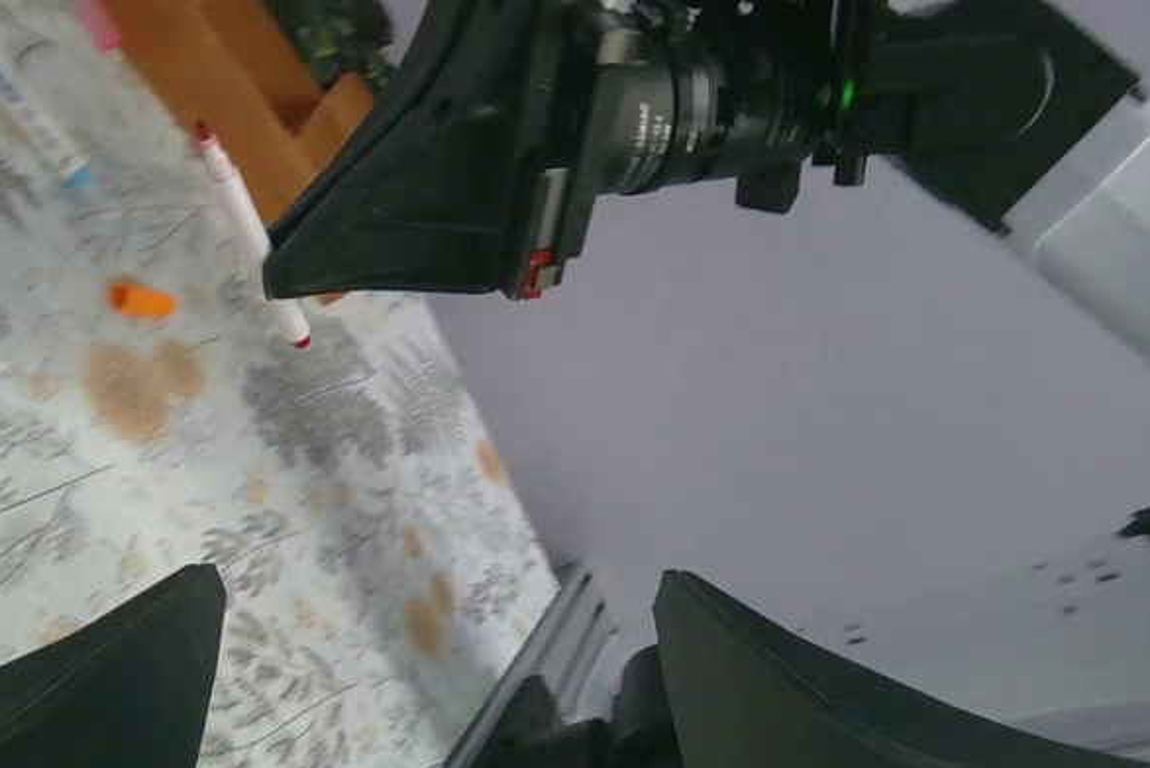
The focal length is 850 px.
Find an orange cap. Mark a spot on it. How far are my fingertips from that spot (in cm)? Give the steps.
Where the fingertips would meet: at (443, 587), depth ≈ 14.9 cm
Orange cap: at (142, 303), depth ≈ 37.6 cm
Ahead = object depth - fingertip depth = 37.6 - 14.9 = 22.7 cm
Right of the fingertips ≈ -13.8 cm
Down from the fingertips ≈ -9.8 cm
Straight-line distance = √(ahead² + right² + down²) = √(22.7² + (-13.8)² + (-9.8)²) = 28.3 cm
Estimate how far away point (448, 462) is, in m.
0.610
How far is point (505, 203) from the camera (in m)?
0.271
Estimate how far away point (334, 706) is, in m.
0.396
